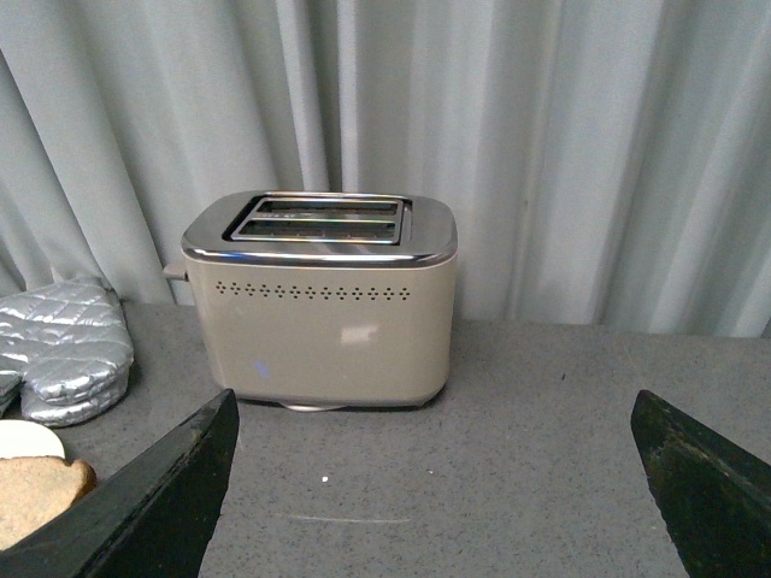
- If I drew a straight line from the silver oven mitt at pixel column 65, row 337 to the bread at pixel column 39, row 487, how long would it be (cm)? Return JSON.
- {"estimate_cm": 20.2}
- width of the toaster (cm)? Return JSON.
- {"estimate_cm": 23.5}
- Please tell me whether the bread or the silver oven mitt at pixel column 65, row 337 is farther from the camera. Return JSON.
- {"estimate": "silver oven mitt"}
